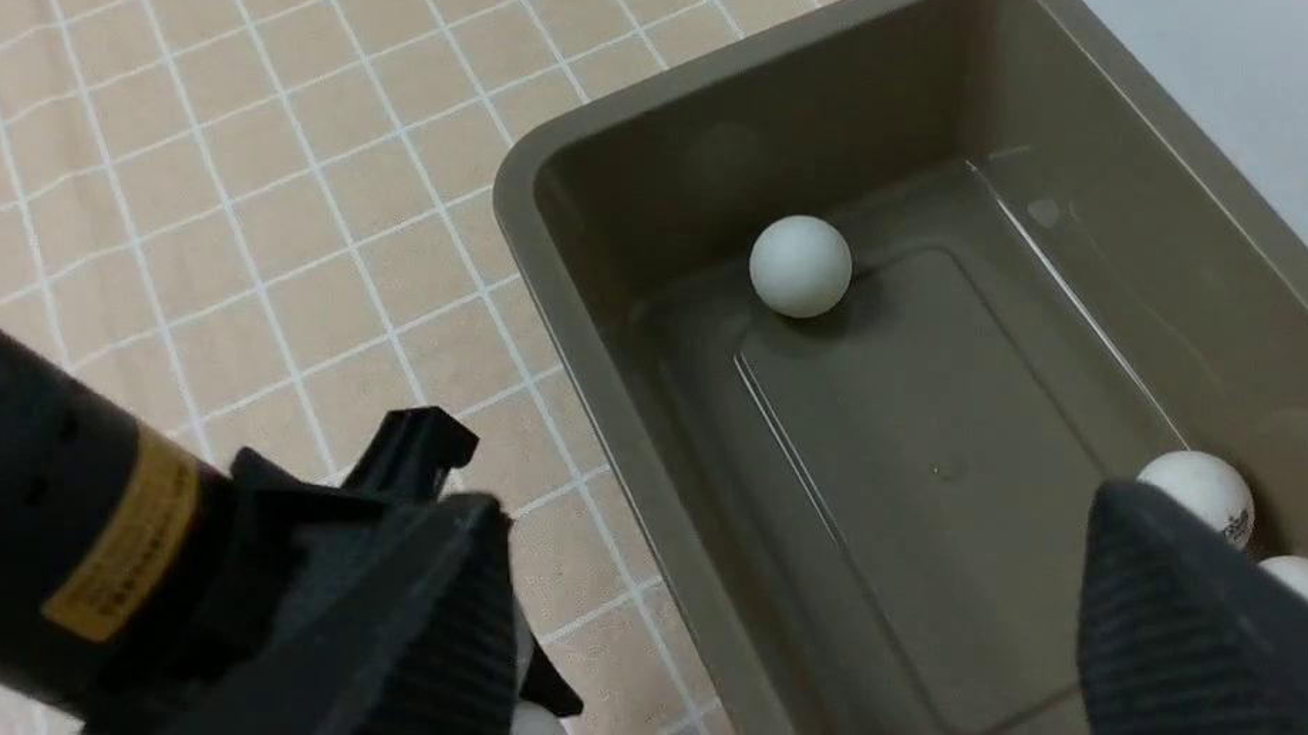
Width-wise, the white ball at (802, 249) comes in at 4.0cm.
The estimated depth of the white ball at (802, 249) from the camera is 49.3cm.
